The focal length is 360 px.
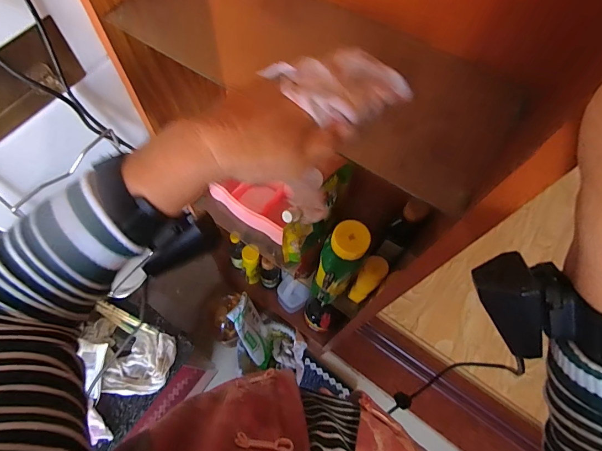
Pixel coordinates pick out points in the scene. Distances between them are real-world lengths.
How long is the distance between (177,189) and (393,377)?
137.8 centimetres

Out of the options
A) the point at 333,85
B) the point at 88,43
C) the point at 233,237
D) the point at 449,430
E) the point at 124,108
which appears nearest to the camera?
the point at 333,85

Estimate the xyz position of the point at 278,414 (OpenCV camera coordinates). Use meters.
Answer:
(-0.020, 0.163, 0.305)

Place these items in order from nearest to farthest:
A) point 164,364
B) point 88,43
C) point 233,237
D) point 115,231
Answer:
point 115,231 < point 88,43 < point 164,364 < point 233,237

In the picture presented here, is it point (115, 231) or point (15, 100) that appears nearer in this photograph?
point (115, 231)

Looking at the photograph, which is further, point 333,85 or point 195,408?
point 195,408

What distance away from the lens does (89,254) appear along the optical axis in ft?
0.795

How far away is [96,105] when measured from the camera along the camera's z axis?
44.0cm

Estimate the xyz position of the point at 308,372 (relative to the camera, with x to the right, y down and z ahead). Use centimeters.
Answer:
(2.2, 54.4, 132.1)

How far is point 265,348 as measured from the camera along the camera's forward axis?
1130 mm

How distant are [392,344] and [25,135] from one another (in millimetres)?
1346

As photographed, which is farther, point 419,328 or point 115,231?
point 419,328

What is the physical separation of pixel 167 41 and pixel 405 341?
4.230 ft

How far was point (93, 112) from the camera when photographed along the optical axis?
0.440m

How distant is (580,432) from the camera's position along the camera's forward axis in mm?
241

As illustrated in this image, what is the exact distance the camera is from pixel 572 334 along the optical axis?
0.220 metres

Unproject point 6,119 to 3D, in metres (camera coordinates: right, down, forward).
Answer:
(-0.320, -0.115, 0.356)

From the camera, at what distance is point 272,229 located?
0.736 metres

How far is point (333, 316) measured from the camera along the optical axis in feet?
3.110

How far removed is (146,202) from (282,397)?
0.215 meters

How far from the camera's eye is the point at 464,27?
324 millimetres

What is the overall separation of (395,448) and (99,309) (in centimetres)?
57.6
